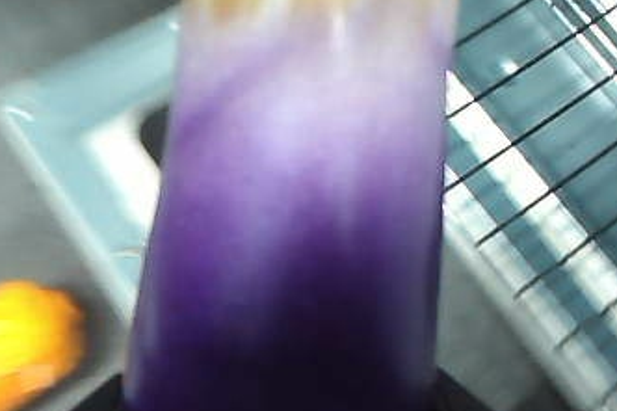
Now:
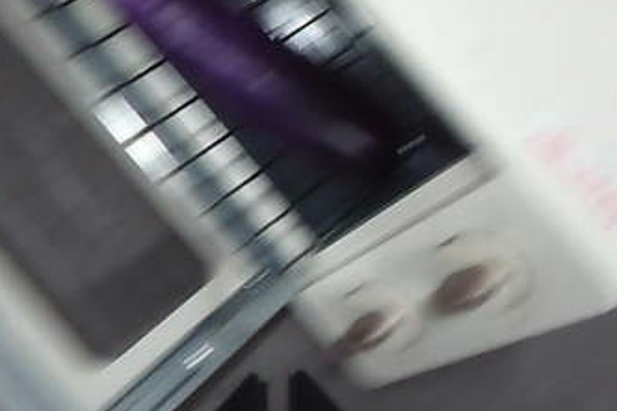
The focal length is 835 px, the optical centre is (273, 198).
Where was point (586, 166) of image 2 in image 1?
out of view
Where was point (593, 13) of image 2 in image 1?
out of view
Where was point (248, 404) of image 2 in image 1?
on the gripper
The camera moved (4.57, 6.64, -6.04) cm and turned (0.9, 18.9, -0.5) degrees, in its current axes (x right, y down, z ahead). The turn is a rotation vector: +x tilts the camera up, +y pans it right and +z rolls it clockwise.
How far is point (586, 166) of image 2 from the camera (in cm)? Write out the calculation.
In image 1: out of view, so can't triangulate
Depth by eye ~ 31.2 cm
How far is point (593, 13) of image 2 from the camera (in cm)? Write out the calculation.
In image 1: out of view, so can't triangulate
Depth by eye ~ 35.2 cm
